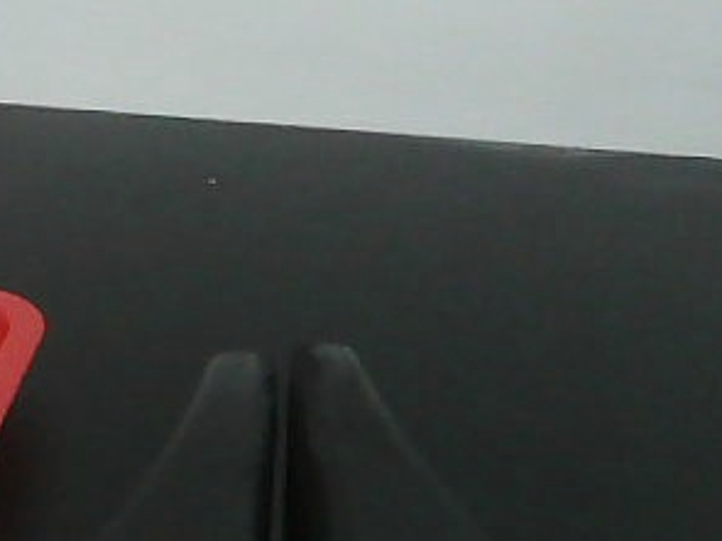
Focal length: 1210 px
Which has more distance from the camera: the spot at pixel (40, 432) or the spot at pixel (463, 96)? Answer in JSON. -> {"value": "spot at pixel (463, 96)"}
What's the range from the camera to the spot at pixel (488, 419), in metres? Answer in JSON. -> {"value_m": 0.52}
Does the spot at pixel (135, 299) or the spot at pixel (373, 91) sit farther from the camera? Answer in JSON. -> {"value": "spot at pixel (373, 91)"}
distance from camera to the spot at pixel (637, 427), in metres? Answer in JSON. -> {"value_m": 0.53}
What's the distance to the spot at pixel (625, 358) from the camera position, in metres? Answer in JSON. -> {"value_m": 0.59}
